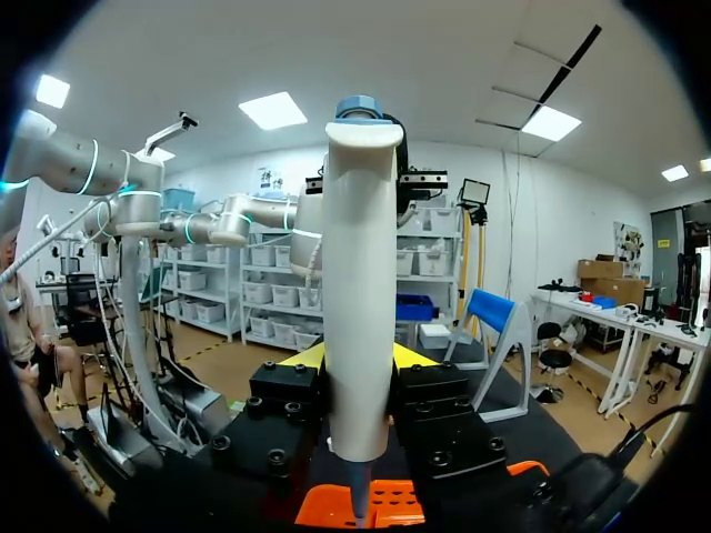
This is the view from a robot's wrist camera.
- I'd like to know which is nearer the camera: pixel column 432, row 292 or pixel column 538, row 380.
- pixel column 538, row 380
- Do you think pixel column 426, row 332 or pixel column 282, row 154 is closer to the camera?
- pixel column 426, row 332
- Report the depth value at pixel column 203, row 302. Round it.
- 2.8 metres
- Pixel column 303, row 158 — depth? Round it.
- 2.9 metres
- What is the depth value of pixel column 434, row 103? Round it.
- 1.9 metres
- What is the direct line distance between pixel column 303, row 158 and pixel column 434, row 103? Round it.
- 1.8 metres
